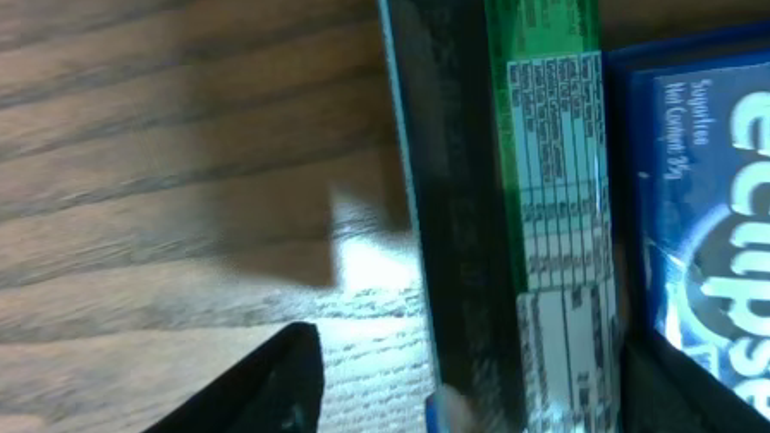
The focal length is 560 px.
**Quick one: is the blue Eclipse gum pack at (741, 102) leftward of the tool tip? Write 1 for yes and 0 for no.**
0

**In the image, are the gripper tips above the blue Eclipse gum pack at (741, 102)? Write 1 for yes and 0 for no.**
0

